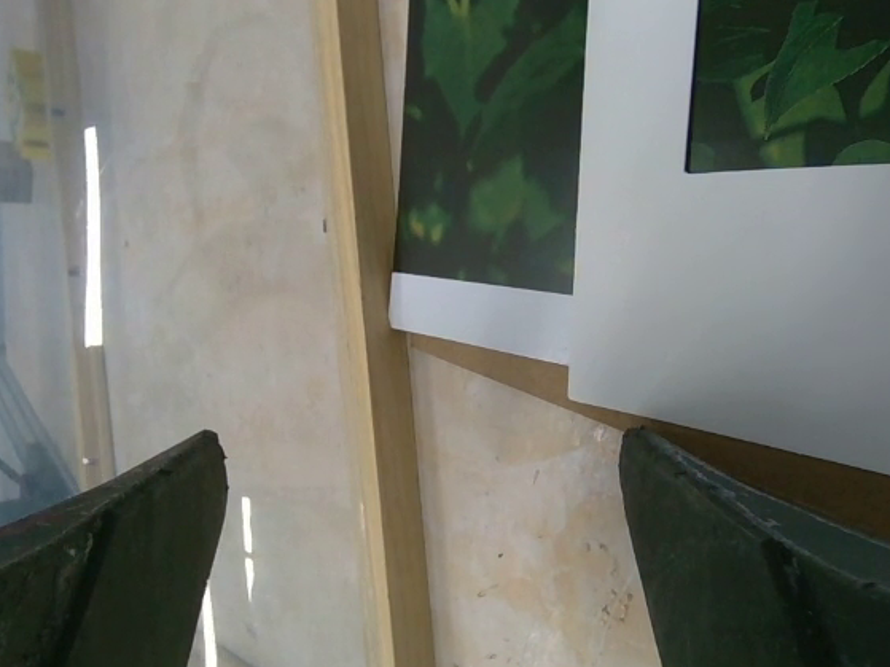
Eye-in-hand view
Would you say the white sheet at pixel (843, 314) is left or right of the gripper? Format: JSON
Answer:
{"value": "right"}
